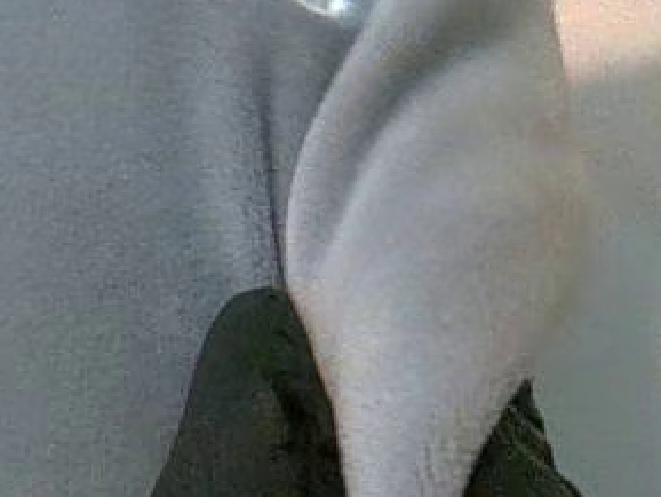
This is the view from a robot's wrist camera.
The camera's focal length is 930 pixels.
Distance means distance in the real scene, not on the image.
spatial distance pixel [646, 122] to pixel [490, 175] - 27.8 cm
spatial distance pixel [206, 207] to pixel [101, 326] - 1.8 cm
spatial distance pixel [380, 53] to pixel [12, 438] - 5.8 cm
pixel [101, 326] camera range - 10.2 cm
